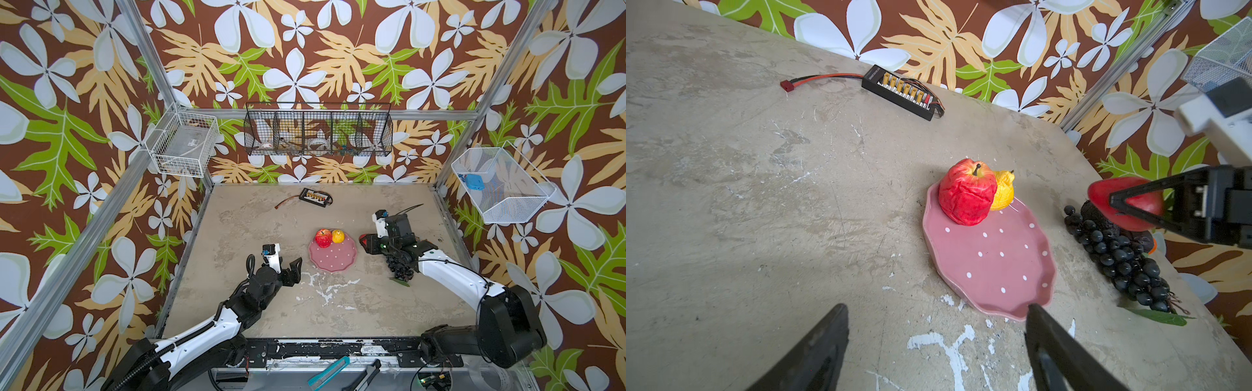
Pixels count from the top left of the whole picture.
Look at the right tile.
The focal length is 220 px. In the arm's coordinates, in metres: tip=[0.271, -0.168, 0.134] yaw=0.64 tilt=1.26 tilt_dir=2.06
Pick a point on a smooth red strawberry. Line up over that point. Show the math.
Smooth red strawberry: at (1106, 194)
Spot straight below the gripper: (874, 363)
Offset right in the image ≈ 0.217 m
Offset up in the image ≈ 0.148 m
Image right, in the arm's axes = (cos(yaw), sin(yaw)) = (cos(0.64), sin(0.64)) = (0.802, 0.597)
Image up, in the arm's axes = (-sin(yaw), cos(yaw)) = (-0.597, 0.802)
Move = offset right × image right + offset up × image up = 0.217 × (0.802, 0.597) + 0.148 × (-0.597, 0.802) = (0.086, 0.248) m
New position = tip + move = (0.271, -0.168) + (0.086, 0.248) = (0.357, 0.080) m
Distance to move = √(0.086² + 0.248²) = 0.262 m
Lined up already (within 0.02 m)? 0.262 ≥ 0.02, so no
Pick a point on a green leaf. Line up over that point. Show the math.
Green leaf: at (1161, 316)
Spot straight below the gripper: (874, 363)
Offset right in the image ≈ 0.396 m
Offset up in the image ≈ 0.066 m
Image right, in the arm's axes = (cos(yaw), sin(yaw)) = (cos(0.64), sin(0.64)) = (0.802, 0.597)
Image up, in the arm's axes = (-sin(yaw), cos(yaw)) = (-0.597, 0.802)
Move = offset right × image right + offset up × image up = 0.396 × (0.802, 0.597) + 0.066 × (-0.597, 0.802) = (0.278, 0.289) m
New position = tip + move = (0.271, -0.168) + (0.278, 0.289) = (0.549, 0.121) m
Distance to move = √(0.278² + 0.289²) = 0.401 m
Lined up already (within 0.02 m)? 0.401 ≥ 0.02, so no
